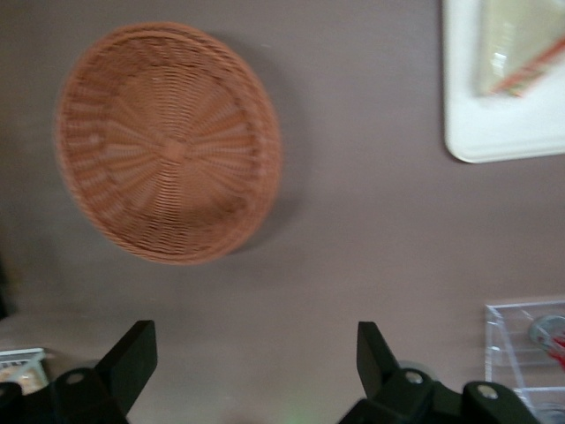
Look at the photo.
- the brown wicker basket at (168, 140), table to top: 2.3 in.
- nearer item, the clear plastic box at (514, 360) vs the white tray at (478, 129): The white tray.
